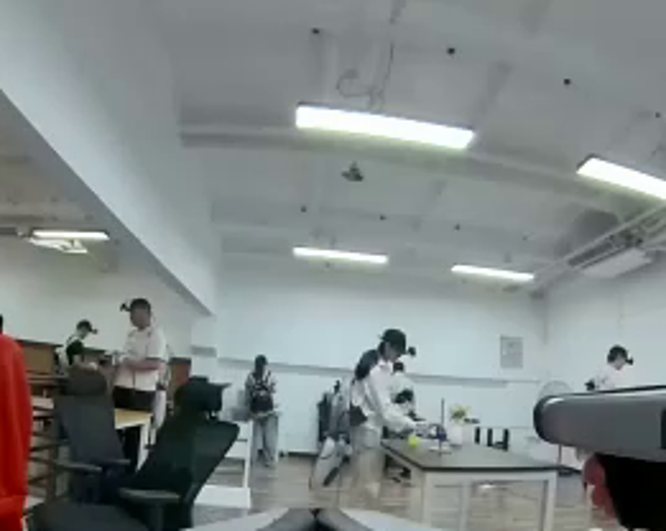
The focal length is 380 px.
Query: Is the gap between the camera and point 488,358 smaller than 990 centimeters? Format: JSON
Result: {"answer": true}
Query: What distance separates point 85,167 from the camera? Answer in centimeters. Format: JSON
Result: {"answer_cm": 220.0}
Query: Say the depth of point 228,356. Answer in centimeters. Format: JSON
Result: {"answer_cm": 595.8}
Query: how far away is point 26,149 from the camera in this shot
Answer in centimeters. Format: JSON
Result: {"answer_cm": 179.9}
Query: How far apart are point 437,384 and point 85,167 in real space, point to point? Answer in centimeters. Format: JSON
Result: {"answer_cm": 563.0}
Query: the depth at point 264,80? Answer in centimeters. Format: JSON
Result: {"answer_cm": 347.9}
